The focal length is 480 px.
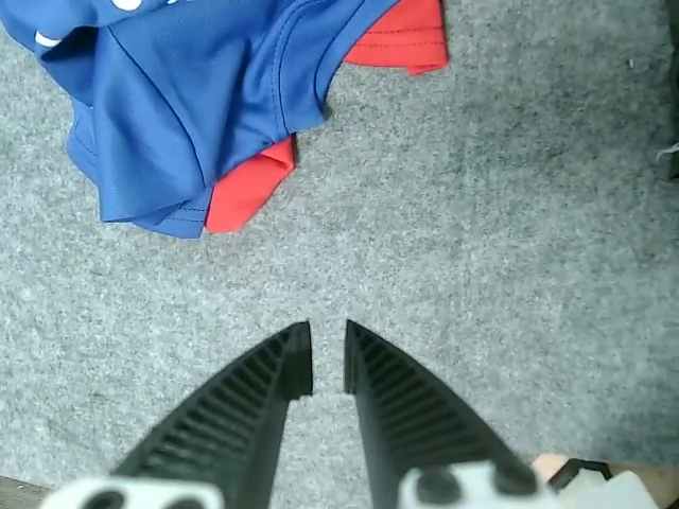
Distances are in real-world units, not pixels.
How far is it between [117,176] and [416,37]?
0.15 meters

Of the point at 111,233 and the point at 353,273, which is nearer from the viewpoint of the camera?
the point at 353,273

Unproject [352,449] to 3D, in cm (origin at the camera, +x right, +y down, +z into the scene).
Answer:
(0.9, 11.2, 27.8)

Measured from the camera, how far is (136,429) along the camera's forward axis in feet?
1.02

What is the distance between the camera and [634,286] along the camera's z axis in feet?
0.75

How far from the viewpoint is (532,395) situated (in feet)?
0.81

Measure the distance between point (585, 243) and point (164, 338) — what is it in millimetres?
241

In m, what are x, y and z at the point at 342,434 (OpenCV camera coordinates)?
(0.003, 0.104, 0.278)

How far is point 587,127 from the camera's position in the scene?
22.4 centimetres

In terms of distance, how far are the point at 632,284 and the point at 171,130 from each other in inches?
8.97

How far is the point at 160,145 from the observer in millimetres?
219

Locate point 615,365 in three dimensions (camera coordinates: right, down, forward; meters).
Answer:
(0.136, 0.054, 0.236)

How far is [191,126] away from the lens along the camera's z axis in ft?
0.72

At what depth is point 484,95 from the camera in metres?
0.23

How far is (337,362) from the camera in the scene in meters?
0.27

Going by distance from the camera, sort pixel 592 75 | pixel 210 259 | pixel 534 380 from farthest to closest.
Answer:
pixel 210 259 → pixel 534 380 → pixel 592 75

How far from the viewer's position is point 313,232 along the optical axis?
10.32 inches

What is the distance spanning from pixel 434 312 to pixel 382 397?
160 mm

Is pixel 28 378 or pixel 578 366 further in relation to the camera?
pixel 28 378

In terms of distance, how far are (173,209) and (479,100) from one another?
16.2 centimetres

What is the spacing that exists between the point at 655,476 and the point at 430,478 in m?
0.24

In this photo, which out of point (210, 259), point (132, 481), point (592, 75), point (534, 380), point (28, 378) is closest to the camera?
point (132, 481)

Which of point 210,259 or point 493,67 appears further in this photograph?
point 210,259
